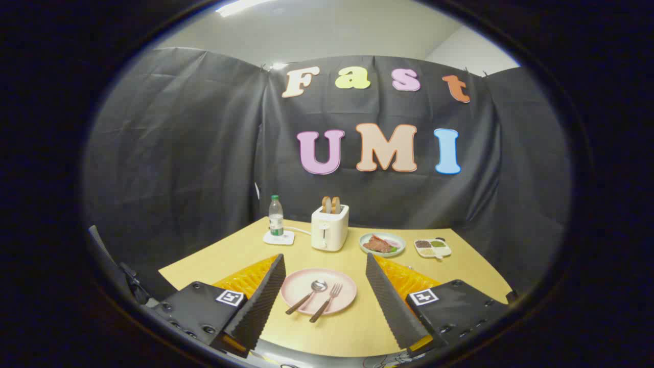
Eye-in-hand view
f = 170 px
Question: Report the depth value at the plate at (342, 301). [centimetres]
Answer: 33.2

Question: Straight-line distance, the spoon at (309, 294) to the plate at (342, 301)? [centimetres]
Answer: 8.8

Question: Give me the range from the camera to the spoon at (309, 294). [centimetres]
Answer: 35.0

